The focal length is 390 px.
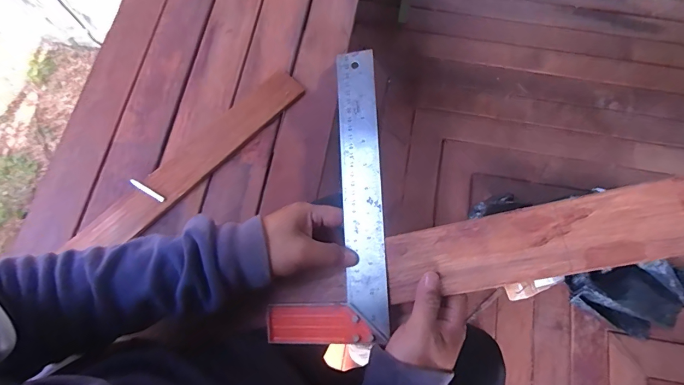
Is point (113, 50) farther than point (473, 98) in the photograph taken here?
No

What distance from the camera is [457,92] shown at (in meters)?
1.233

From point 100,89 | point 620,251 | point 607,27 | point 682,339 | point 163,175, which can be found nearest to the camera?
point 620,251

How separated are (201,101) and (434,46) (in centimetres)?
86.6

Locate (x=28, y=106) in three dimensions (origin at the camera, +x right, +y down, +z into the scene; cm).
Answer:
(-184.3, -50.5, 228.0)

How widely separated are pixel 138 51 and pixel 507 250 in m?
0.731

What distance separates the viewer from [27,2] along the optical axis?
2098mm

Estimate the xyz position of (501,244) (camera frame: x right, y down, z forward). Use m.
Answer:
(0.148, 0.048, 0.360)

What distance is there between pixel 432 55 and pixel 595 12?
0.584 metres

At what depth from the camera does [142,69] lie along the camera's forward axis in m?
0.727

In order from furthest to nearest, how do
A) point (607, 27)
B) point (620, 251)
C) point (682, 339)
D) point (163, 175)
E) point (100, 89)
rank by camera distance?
point (607, 27) > point (682, 339) > point (100, 89) > point (163, 175) > point (620, 251)

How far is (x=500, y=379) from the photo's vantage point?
1.779 feet

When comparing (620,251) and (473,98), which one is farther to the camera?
(473,98)

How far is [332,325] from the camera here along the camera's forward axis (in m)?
0.392

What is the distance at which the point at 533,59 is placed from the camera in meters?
1.234

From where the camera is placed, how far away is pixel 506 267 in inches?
14.13

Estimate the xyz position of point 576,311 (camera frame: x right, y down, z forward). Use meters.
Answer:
(0.598, 0.303, 0.989)

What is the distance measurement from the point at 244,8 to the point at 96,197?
45.0cm

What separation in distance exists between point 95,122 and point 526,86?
1.154 metres

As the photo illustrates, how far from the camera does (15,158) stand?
7.348 feet

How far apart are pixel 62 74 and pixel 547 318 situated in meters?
2.742

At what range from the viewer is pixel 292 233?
1.211 ft

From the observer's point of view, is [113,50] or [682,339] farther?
[682,339]
